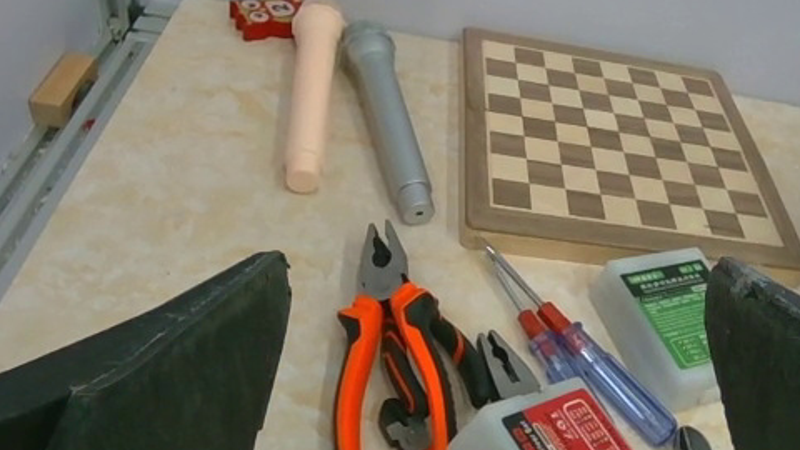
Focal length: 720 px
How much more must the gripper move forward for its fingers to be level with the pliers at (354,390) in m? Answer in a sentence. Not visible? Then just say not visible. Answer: Depth-wise, along the approach, the pliers at (354,390) lies in front of the fingers by 0.097 meters.
